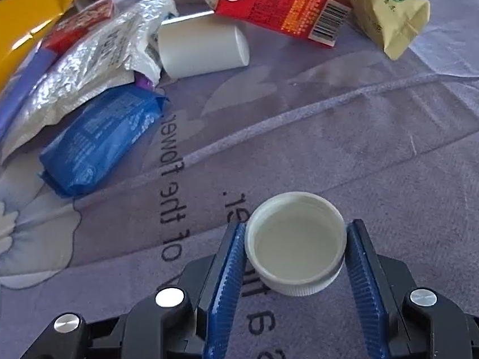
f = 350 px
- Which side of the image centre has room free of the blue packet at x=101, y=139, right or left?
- Right.
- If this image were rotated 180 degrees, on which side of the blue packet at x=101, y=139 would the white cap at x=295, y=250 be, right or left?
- Left.
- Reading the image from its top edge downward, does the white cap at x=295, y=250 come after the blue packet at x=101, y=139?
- Yes.
